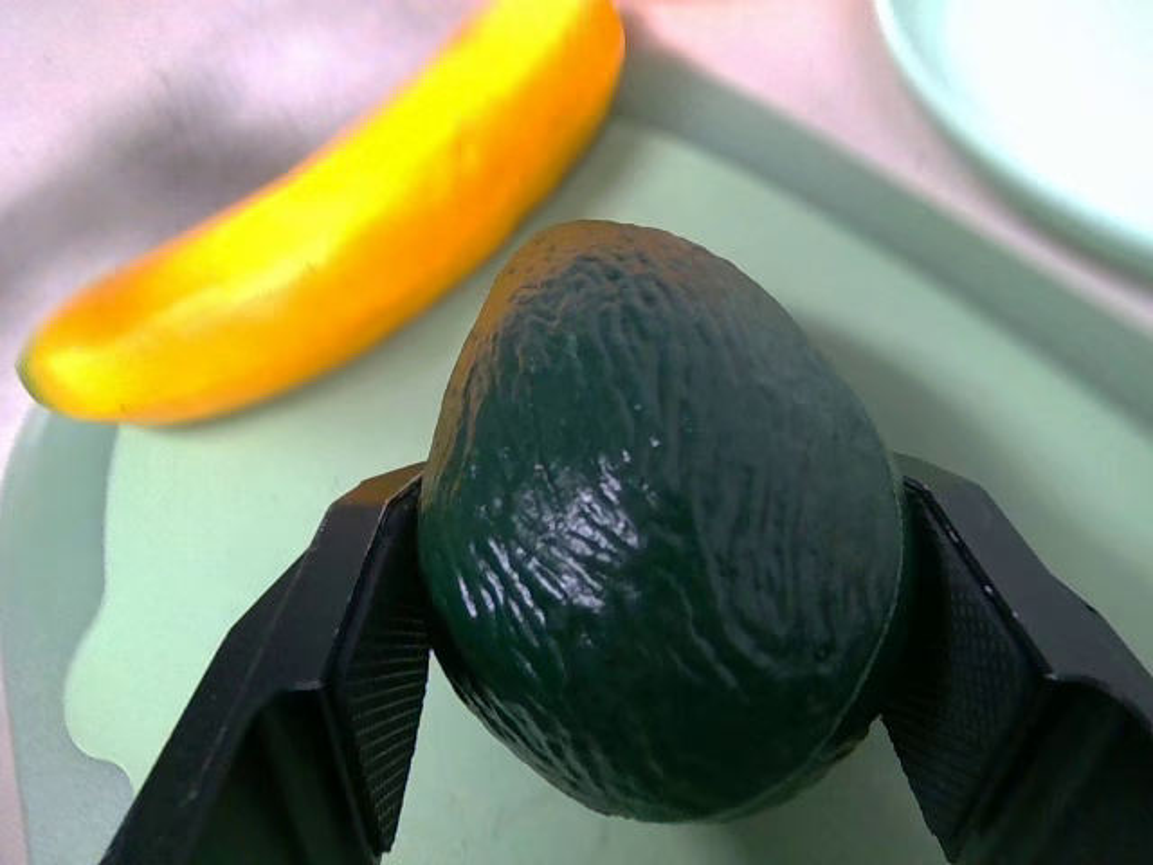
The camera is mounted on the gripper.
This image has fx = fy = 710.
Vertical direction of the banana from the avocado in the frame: up
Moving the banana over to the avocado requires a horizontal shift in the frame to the right.
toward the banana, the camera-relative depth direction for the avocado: farther
